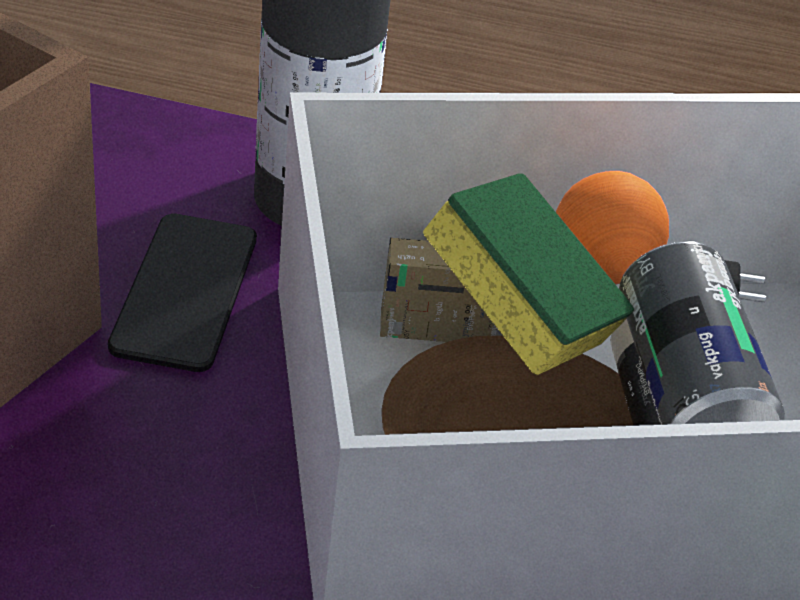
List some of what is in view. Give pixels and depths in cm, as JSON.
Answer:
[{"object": "sponge", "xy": [527, 271], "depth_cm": 83.8}]

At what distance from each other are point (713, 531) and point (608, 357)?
9.29 inches

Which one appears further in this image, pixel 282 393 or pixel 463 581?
pixel 282 393

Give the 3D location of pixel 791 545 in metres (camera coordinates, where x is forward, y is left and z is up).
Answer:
(0.846, -0.222, -0.139)

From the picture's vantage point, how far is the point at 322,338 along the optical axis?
0.802 m

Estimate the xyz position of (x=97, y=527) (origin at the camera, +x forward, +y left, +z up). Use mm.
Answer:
(896, 181, -136)

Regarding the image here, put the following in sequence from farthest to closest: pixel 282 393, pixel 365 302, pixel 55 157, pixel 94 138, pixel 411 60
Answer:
pixel 411 60
pixel 94 138
pixel 365 302
pixel 282 393
pixel 55 157

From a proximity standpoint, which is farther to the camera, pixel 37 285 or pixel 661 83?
pixel 661 83

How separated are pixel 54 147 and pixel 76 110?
26 mm

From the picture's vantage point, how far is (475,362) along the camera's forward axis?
99.8cm

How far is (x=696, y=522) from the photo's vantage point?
818 millimetres

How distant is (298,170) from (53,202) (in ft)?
0.492

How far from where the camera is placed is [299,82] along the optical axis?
3.363 ft

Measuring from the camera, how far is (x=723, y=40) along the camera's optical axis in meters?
2.617

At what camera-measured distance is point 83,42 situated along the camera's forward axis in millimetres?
2417

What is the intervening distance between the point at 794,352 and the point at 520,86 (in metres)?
1.439

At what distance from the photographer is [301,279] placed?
90.4cm

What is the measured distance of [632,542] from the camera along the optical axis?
0.823 meters
